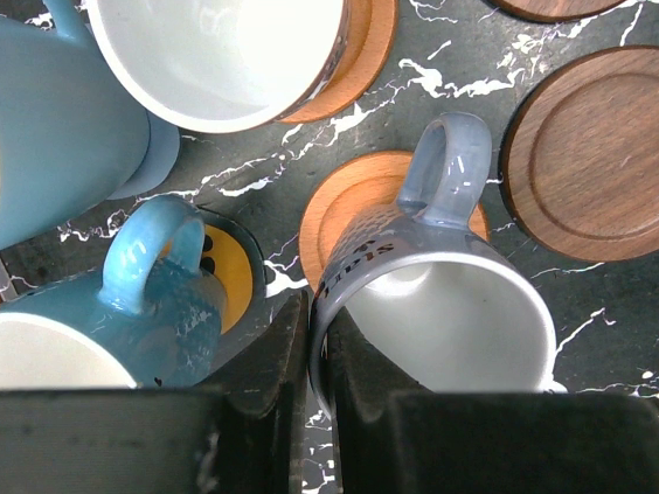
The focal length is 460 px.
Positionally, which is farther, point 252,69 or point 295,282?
point 295,282

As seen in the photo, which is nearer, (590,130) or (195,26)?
(195,26)

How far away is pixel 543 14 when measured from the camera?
18.0 centimetres

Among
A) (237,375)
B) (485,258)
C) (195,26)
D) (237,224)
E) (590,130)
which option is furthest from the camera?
(237,224)

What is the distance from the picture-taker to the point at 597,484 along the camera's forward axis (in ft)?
0.098

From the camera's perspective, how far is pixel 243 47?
19.2 cm

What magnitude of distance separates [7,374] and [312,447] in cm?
16.5

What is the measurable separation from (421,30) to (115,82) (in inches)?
5.15

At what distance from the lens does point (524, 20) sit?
18.8cm

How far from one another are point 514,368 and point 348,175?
111 millimetres

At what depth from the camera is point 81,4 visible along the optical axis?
0.212m

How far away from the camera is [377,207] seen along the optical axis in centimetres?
18.7

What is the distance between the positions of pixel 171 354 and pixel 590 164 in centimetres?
18.6

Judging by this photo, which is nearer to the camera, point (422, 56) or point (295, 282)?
point (422, 56)

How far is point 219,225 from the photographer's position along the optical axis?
23.4cm

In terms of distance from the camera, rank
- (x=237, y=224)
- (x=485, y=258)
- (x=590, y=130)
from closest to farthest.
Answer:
(x=485, y=258)
(x=590, y=130)
(x=237, y=224)

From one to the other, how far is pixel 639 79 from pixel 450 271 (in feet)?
0.353

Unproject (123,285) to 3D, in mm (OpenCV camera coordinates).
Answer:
(-67, 13, 148)

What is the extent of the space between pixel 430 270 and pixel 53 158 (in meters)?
0.147

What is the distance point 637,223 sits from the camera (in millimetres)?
199

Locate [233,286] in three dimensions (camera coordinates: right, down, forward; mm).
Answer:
(-51, 21, 241)

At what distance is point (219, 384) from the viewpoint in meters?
0.081

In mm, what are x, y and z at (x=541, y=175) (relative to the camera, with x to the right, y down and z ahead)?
(92, -31, 199)
